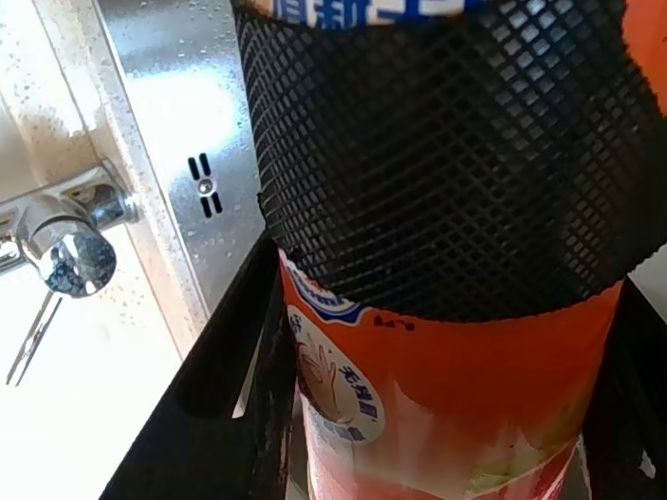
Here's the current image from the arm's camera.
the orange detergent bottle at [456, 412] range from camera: 8.7 cm
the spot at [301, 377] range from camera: 10.7 cm
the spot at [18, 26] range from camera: 43.2 cm
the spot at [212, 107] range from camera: 42.3 cm
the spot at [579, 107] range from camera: 6.2 cm
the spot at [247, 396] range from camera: 9.6 cm
